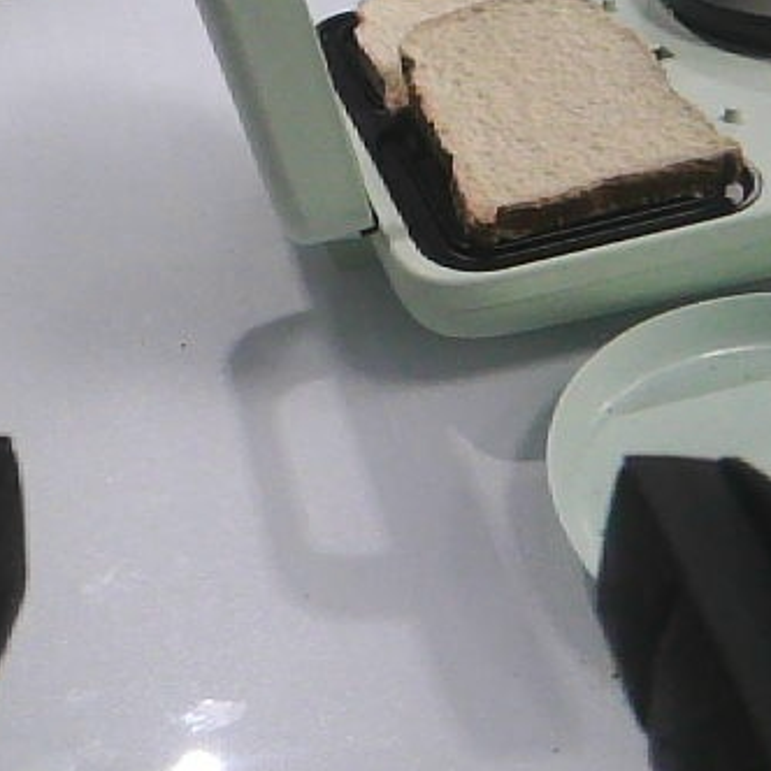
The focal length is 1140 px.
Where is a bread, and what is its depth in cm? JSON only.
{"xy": [553, 117], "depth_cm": 45.8}
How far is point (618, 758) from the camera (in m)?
0.327
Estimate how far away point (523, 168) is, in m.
0.439
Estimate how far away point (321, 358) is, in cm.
48.3
